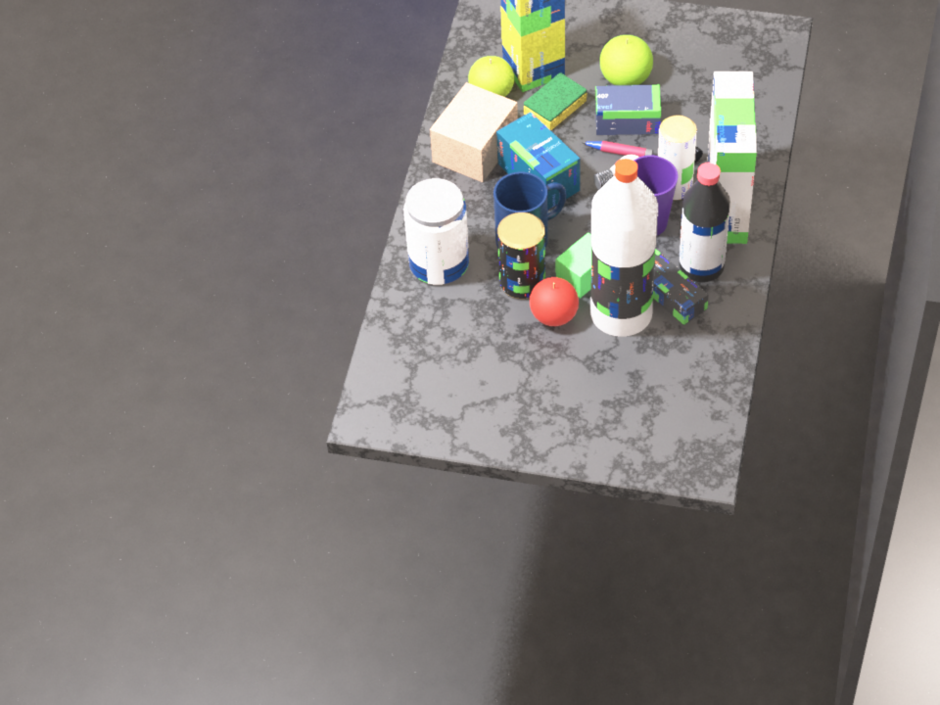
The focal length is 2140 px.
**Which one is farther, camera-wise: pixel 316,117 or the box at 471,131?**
pixel 316,117

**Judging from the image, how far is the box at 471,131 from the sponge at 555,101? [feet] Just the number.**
0.6

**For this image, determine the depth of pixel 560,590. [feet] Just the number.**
11.6

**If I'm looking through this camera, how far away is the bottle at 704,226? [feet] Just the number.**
9.8

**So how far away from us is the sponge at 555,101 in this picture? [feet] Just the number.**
10.8

